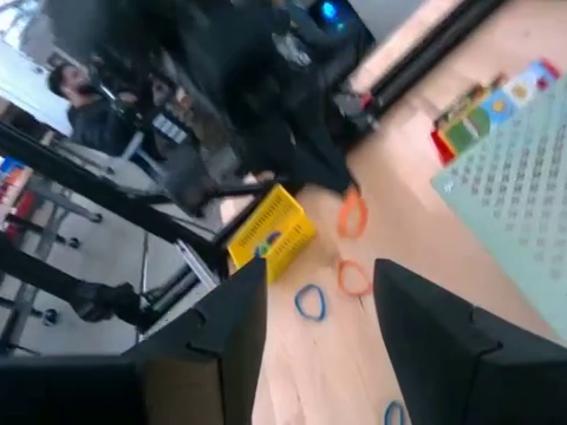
Q: what depth is the spot at pixel (85, 344) at
Tell me briefly.
A: I'd estimate 330.1 centimetres.
Q: the depth at the spot at pixel (106, 280)? Tell me briefly.
A: Roughly 369.4 centimetres.
Q: Distance of the spot at pixel (204, 97) from the lens? Tell me briefly.
A: Close to 26.1 centimetres.
Q: Say the depth of the spot at pixel (241, 187). Tell me briefly.
A: Looks like 72.2 centimetres.
Q: In the actual world, the spot at pixel (85, 344) is how far from the spot at pixel (106, 280)? Tell me briefly.
A: roughly 61.9 centimetres
Q: From where this photo was taken, how far away is the spot at pixel (7, 303)? Tell me briefly.
A: 377.8 centimetres or so.
Q: Could you check if the spot at pixel (390, 56) is closer to the camera than 100 centimetres? Return a boolean.
A: true
Q: Need depth of the spot at pixel (448, 405) from the camera. Tell me briefly.
A: I'd estimate 6.8 centimetres.
